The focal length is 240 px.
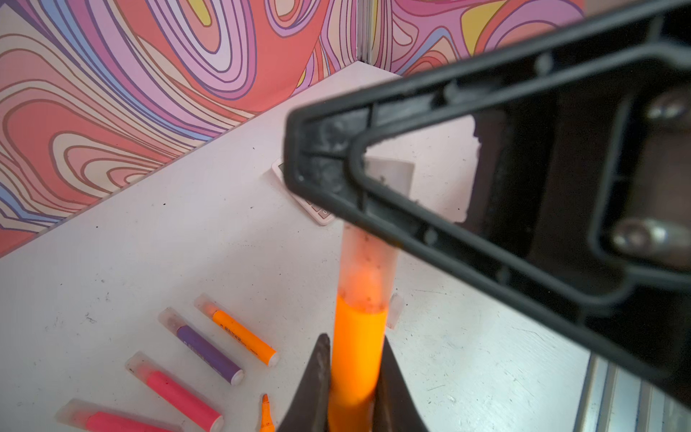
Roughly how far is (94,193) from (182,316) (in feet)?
1.11

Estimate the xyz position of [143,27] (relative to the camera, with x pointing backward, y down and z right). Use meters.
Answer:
(-0.409, -0.291, -0.346)

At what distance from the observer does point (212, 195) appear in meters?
0.44

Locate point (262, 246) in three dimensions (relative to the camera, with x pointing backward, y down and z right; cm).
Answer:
(-37.5, 5.0, -13.3)

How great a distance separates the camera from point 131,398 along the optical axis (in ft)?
0.87

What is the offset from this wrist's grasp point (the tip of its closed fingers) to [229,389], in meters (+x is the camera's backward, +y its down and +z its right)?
(-0.175, 0.134, -0.131)

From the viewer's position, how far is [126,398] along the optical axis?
266 mm

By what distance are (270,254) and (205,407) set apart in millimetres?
177

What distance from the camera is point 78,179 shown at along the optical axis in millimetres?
430

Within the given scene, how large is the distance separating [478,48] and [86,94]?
2.600 feet

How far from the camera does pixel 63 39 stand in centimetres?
35.4

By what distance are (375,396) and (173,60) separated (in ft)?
1.97

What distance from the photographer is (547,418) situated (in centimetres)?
25.0

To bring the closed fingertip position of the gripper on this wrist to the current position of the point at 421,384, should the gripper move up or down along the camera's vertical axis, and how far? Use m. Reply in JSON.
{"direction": "down", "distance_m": 0.128}

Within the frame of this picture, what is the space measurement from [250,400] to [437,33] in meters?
0.80

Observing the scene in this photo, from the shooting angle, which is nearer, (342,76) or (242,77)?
(242,77)

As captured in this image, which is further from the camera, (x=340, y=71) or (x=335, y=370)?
(x=340, y=71)

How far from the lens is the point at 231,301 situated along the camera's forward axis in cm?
32.7

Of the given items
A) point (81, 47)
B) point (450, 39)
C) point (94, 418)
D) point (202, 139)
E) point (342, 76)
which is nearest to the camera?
point (94, 418)

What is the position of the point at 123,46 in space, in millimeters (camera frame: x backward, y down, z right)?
(-401, -257, -373)

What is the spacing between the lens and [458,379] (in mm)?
270

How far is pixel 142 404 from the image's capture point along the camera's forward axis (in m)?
0.26

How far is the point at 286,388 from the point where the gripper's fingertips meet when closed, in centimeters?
22.9

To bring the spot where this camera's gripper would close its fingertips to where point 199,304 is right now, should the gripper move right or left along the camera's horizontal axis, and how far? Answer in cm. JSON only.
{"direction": "left", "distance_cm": 19.5}

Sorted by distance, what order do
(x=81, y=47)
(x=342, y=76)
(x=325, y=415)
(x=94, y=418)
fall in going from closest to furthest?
(x=325, y=415) → (x=94, y=418) → (x=81, y=47) → (x=342, y=76)

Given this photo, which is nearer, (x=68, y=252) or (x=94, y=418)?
(x=94, y=418)

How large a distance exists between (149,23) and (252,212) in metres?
0.35
